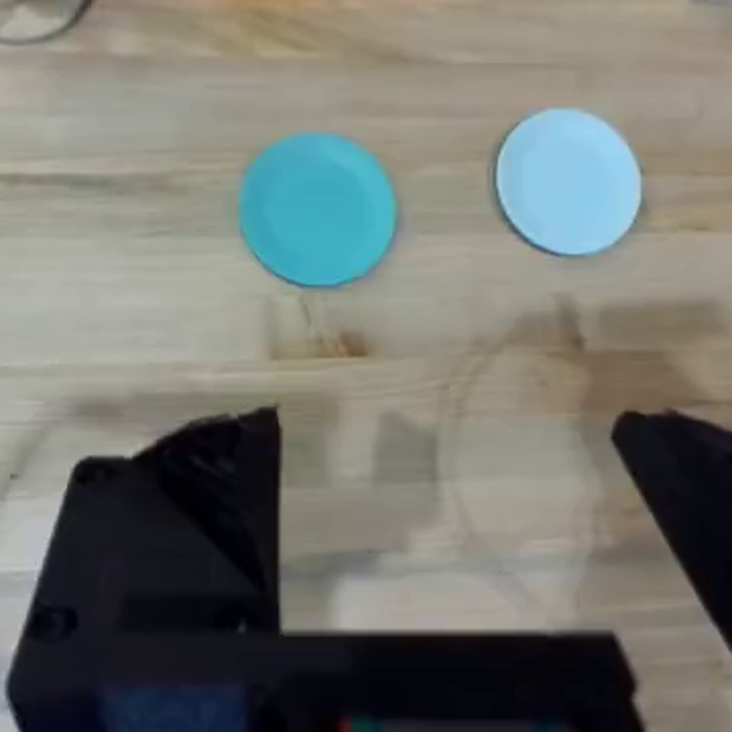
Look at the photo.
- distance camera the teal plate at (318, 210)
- About 54.1 cm.
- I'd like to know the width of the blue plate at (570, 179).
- About 11.6 cm.
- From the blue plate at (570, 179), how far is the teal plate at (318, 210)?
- About 19.7 cm.
